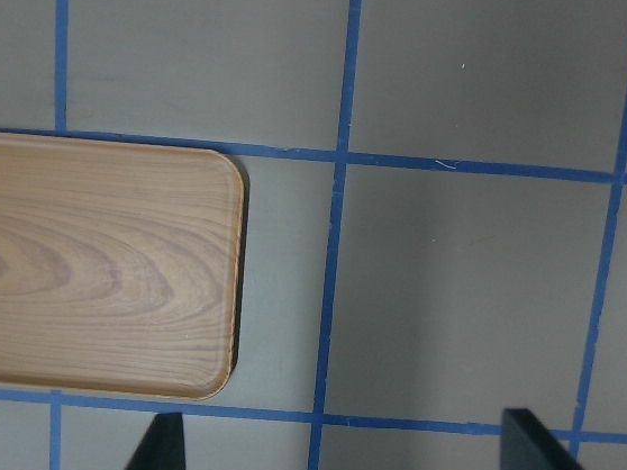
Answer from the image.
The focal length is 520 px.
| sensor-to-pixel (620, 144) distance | 46.3 centimetres |
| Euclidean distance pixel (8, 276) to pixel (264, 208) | 23.9 centimetres |
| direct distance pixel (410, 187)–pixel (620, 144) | 18.6 centimetres |
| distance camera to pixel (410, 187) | 46.2 centimetres |
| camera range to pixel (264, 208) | 46.2 centimetres |
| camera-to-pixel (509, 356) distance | 48.6 centimetres |
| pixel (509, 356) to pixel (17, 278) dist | 45.4 centimetres |
